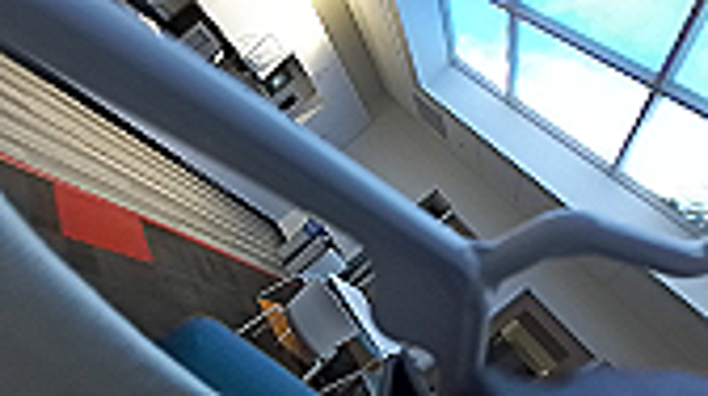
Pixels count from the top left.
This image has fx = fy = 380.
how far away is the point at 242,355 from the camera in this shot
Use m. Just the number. 1.20
